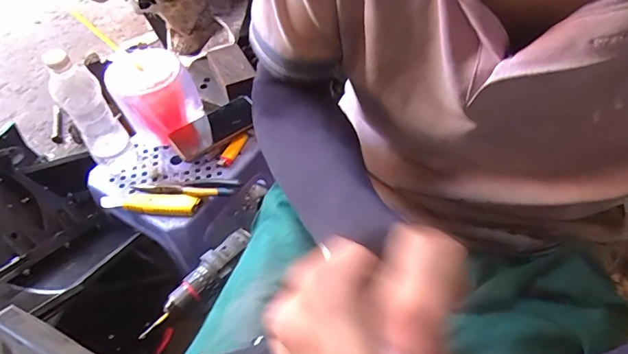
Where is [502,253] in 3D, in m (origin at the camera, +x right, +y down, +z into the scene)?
(0.172, 0.070, 0.384)

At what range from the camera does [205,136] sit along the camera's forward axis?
2.565 feet

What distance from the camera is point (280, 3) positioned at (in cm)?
30.3

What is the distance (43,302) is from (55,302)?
16 mm

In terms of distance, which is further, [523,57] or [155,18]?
[155,18]

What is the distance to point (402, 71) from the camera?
11.87 inches

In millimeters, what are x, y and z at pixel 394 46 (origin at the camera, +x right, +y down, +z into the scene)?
(55, -89, 287)

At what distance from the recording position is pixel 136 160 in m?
0.72

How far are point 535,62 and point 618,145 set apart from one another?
4.42 inches

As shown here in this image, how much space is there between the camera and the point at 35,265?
0.57 metres

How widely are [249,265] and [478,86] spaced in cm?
25.5

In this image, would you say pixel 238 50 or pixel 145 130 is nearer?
pixel 145 130

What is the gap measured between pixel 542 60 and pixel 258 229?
0.32 m

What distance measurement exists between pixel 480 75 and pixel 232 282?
27.9 cm

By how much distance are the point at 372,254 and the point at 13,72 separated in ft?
5.40

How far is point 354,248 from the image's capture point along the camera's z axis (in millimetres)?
161

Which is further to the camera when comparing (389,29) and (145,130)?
(145,130)

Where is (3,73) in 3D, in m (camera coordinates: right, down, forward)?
(-1.019, -0.340, 1.378)

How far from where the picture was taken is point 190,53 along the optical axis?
3.743ft

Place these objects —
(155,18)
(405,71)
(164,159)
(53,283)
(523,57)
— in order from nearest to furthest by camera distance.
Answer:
(523,57)
(405,71)
(53,283)
(164,159)
(155,18)

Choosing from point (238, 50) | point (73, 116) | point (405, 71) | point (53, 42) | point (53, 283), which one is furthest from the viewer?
point (53, 42)

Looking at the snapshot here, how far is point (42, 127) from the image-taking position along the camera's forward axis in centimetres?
117.6

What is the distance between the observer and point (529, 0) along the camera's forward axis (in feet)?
0.76
